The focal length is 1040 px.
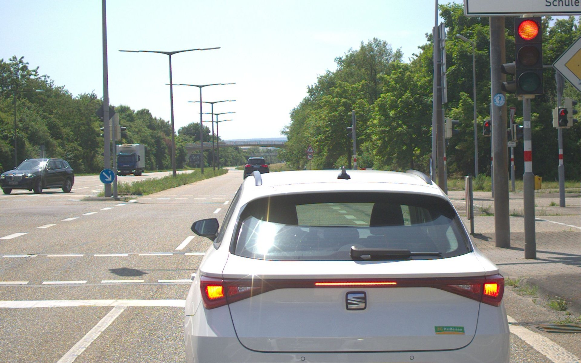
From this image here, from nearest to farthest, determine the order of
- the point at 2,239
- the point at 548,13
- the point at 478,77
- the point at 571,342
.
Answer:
the point at 571,342, the point at 548,13, the point at 2,239, the point at 478,77

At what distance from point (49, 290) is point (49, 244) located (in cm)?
668

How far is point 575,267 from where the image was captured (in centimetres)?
1420

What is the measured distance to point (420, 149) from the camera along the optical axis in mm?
64254

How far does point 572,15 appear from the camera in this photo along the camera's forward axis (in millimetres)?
16925

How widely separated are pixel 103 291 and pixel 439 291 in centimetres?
772

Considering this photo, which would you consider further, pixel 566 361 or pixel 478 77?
pixel 478 77

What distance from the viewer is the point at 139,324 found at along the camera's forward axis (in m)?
9.55

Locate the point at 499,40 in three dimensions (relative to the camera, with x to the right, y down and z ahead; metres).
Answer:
(12.41, -8.02, 61.06)

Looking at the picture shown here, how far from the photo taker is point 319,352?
4746 millimetres

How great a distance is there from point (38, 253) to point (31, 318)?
7177mm

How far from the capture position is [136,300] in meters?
11.2

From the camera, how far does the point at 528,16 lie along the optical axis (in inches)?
664

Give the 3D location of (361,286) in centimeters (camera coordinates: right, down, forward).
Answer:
(33, 50, 476)

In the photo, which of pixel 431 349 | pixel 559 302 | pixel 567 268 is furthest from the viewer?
pixel 567 268

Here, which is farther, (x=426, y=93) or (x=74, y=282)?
(x=426, y=93)

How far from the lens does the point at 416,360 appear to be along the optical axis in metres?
4.72

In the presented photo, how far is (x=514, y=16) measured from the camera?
1685 cm

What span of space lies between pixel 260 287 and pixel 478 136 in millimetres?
55543

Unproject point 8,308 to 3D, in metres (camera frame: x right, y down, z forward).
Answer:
(-2.88, 1.33, 10.65)

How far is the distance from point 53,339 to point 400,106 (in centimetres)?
5713

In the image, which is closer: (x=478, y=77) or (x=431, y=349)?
(x=431, y=349)

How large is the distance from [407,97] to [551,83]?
167 feet
